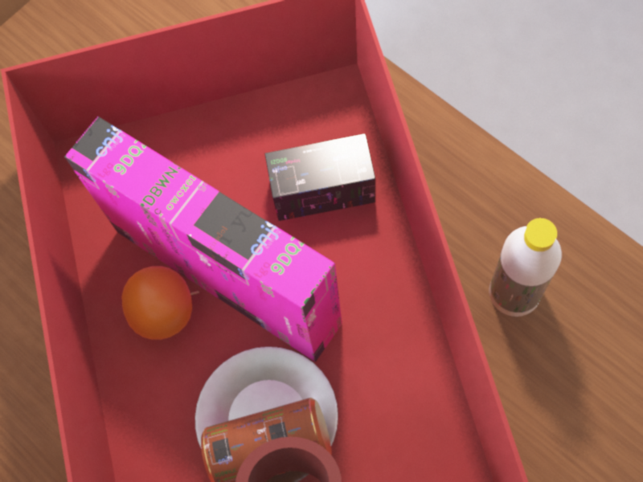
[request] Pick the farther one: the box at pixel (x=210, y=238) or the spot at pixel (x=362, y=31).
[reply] the spot at pixel (x=362, y=31)
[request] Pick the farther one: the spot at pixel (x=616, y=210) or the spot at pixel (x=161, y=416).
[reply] the spot at pixel (x=616, y=210)
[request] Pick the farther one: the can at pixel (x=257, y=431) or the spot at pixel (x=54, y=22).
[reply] the spot at pixel (x=54, y=22)
